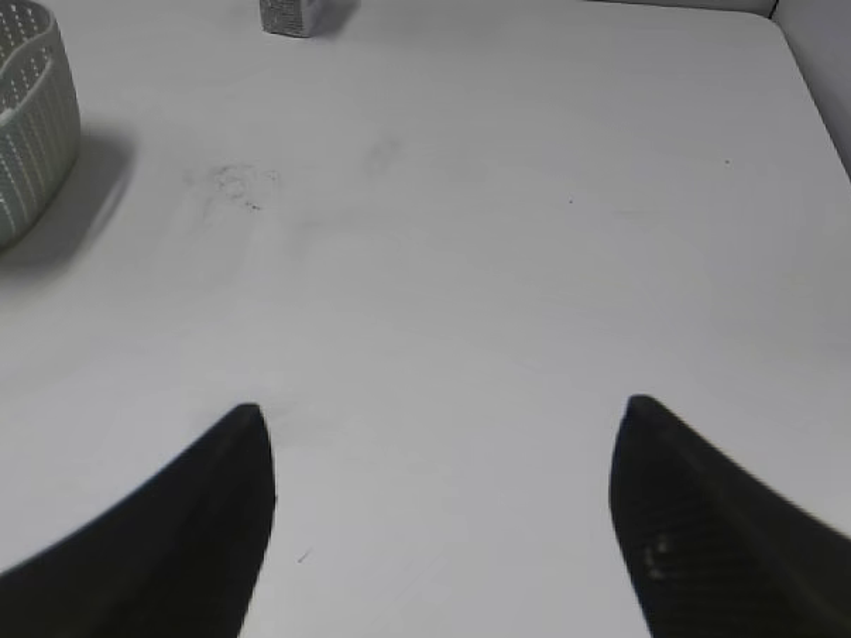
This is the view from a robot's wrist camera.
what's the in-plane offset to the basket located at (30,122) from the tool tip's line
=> left: 22.1 centimeters, up: 1.1 centimeters
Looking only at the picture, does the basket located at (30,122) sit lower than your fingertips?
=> no
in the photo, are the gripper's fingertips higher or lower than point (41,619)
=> higher
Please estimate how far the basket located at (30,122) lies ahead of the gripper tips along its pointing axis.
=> about 29.5 centimeters
